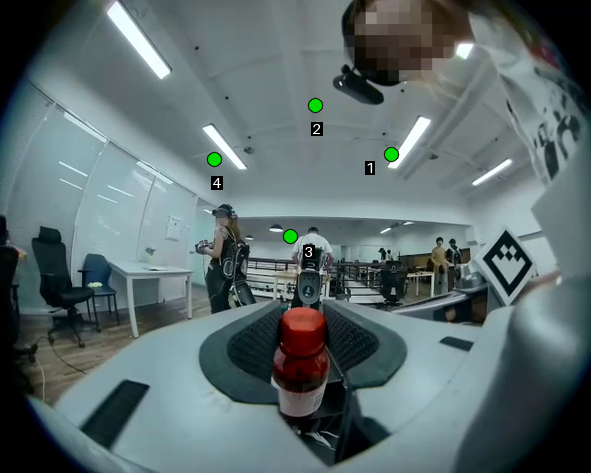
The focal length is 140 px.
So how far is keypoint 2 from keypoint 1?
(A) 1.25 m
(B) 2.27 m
(B) 2.27 m
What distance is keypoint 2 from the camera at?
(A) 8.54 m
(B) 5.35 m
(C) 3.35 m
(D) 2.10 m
(D) 2.10 m
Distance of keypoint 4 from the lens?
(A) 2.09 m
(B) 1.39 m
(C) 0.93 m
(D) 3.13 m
(D) 3.13 m
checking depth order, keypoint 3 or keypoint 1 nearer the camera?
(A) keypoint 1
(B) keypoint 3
(A) keypoint 1
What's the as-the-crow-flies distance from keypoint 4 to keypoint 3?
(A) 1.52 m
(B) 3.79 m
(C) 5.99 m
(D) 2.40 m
(B) 3.79 m
